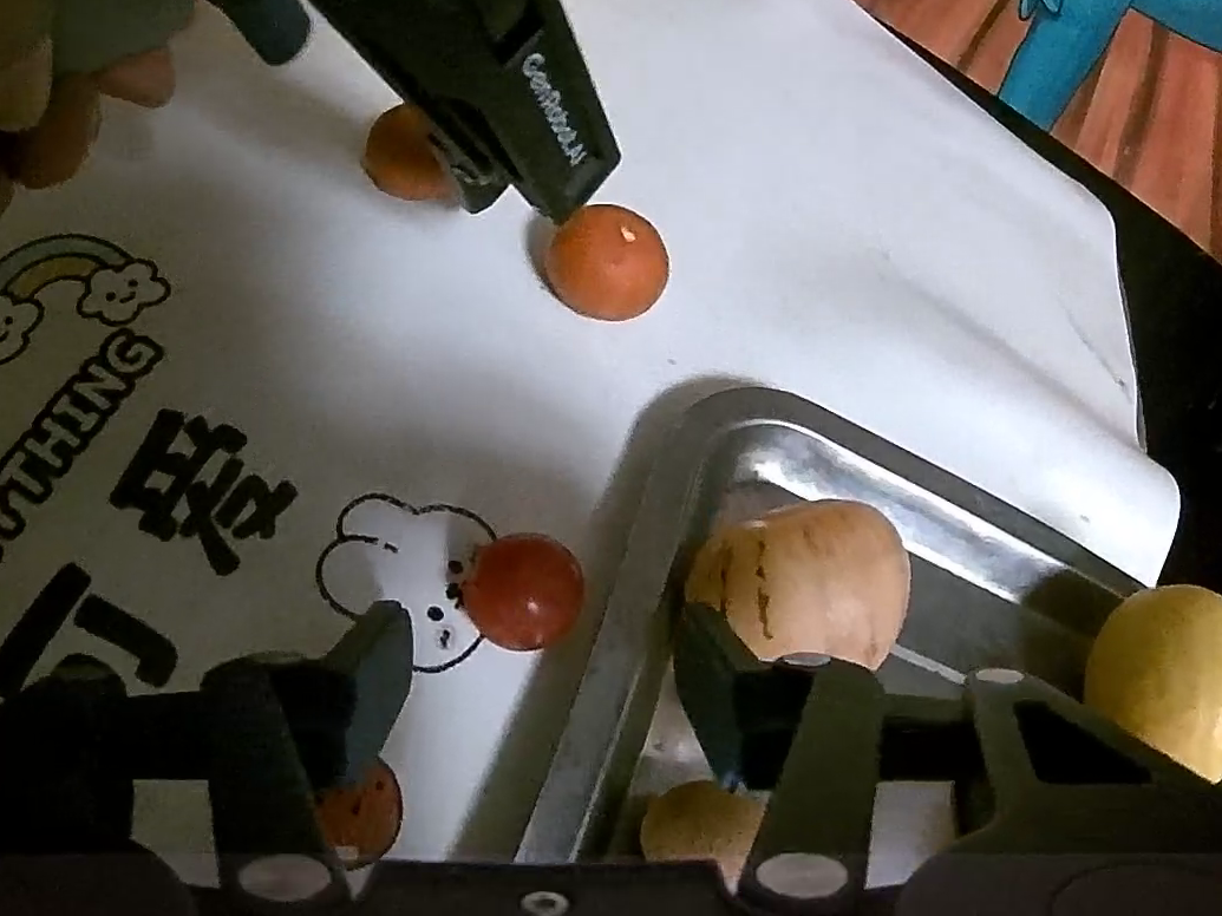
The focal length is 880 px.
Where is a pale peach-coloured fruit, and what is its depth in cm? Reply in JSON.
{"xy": [799, 567], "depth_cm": 16.6}
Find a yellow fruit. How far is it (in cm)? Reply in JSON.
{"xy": [1171, 679], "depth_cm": 18.1}
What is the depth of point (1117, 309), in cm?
36.5
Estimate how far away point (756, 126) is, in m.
0.334
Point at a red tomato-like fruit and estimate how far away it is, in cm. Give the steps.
Pixel: (529, 590)
Edges: (457, 593), (585, 593)
Size in pixels = 585 - 457 = 128 px
Real size ≈ 2.6 cm
Depth = focal length · real size / size in pixels = 880 · 2.6 / 128 = 17.9 cm
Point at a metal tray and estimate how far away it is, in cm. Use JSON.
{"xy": [947, 496], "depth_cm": 23.1}
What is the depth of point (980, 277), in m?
0.331
